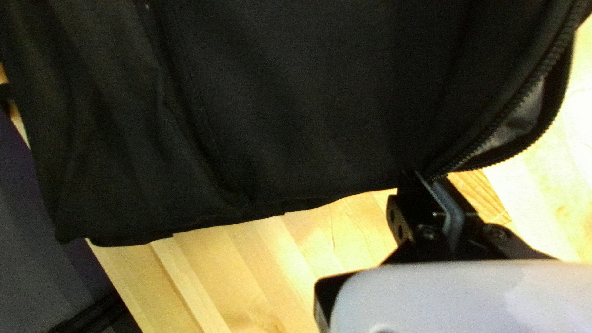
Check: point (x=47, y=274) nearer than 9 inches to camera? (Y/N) N
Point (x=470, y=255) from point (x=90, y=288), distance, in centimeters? 55.5 centimeters
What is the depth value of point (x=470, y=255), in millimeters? 117 millimeters
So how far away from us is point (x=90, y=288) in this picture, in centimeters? 49.7 centimeters
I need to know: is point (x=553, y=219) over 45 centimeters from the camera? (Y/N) N
